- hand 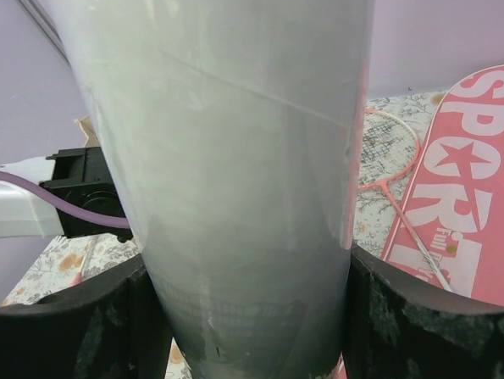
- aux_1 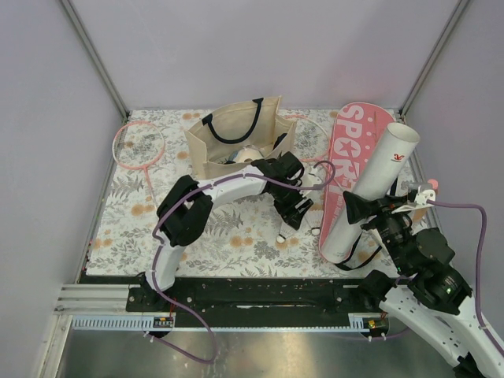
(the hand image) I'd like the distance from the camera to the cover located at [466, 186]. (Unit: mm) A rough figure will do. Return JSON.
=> {"value_mm": 462}
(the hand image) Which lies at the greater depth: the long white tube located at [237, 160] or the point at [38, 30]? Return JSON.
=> {"value": "point at [38, 30]"}
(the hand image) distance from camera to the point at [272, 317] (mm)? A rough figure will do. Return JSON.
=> {"value_mm": 95}
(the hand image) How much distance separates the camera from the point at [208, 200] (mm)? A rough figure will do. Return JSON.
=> {"value_mm": 77}
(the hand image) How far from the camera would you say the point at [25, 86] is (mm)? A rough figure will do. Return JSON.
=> {"value_mm": 822}
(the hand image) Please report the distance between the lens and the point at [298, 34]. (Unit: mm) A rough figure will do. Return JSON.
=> {"value_mm": 64}
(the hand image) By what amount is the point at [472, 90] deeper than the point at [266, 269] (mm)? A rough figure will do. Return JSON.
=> {"value_mm": 492}
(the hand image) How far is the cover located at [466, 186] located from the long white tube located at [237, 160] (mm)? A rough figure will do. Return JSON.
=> {"value_mm": 496}
